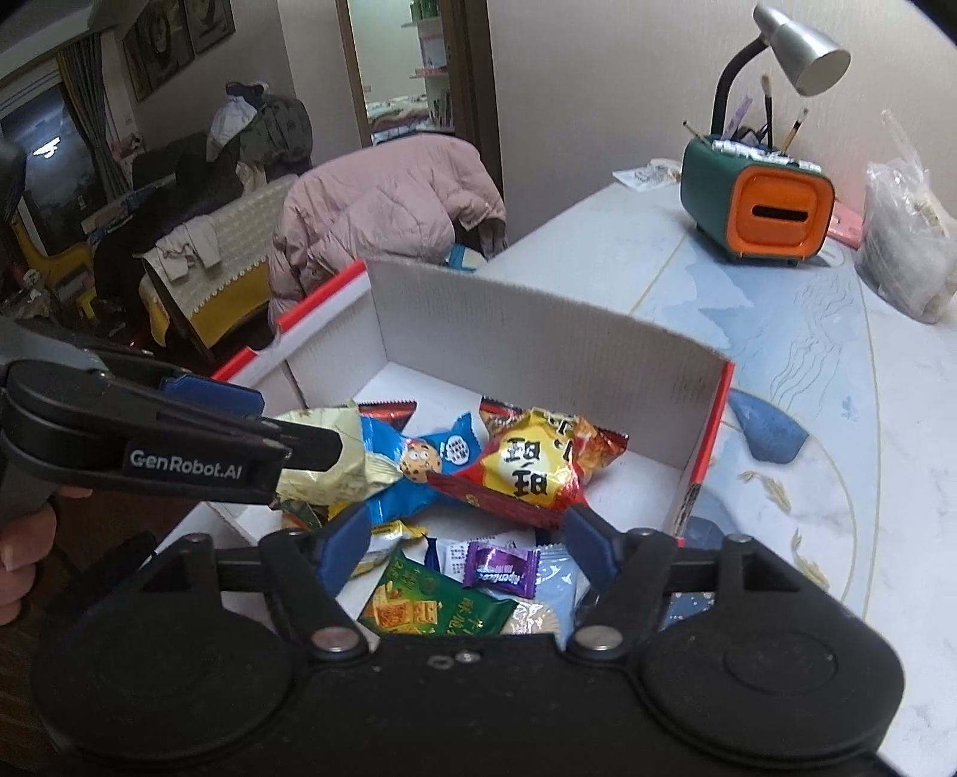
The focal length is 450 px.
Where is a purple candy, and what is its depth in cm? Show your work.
Pixel: (501, 571)
Opposite edges: (465, 565), (536, 574)
Size in pixels = sqrt((536 - 465)**2 + (574 - 565)**2) = 72 px
Actual size ~ 3.8 cm
Depth = focal length * actual size / size in pixels = 450 * 3.8 / 72 = 23.8 cm
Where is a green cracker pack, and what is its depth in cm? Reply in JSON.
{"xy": [430, 610], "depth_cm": 21.7}
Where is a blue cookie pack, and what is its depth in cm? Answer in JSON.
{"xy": [418, 460], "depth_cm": 26.3}
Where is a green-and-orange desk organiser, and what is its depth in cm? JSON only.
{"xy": [756, 198], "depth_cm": 41.4}
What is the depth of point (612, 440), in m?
0.279
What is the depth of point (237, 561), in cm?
8.1
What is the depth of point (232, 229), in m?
1.405
